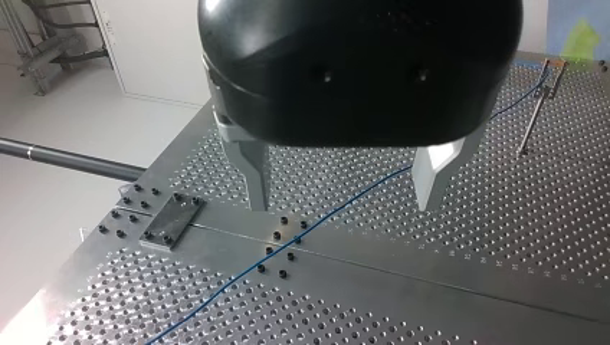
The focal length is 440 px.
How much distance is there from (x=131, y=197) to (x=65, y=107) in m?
1.675

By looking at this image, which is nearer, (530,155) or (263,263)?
(263,263)

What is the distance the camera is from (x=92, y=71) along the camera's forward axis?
2.287m

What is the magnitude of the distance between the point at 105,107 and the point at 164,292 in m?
1.758

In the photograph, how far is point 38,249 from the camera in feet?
4.994

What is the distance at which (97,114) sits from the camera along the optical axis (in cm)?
200.1

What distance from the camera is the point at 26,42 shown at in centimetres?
210.4

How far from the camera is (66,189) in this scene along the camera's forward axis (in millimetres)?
1741

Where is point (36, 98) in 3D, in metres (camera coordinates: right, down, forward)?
(-1.313, -0.422, 2.107)

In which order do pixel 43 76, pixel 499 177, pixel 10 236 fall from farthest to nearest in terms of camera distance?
pixel 43 76 → pixel 10 236 → pixel 499 177

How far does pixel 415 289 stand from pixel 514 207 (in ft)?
0.736

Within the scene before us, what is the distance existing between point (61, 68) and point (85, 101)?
14.25 inches

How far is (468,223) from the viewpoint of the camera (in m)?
0.631

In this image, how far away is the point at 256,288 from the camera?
0.551 meters

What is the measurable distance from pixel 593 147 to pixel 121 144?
1.682 m

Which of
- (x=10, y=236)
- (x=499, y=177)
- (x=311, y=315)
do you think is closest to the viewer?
(x=311, y=315)

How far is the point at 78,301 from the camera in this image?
1.770 ft

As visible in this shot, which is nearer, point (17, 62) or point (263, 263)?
point (263, 263)

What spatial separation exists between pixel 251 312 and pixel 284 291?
4.9 centimetres

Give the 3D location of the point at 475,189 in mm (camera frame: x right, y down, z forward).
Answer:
(258, 5, 685)

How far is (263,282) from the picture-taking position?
1.827 feet

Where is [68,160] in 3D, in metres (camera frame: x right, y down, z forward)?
(-0.429, -0.046, 0.780)

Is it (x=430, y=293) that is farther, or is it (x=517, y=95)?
(x=517, y=95)
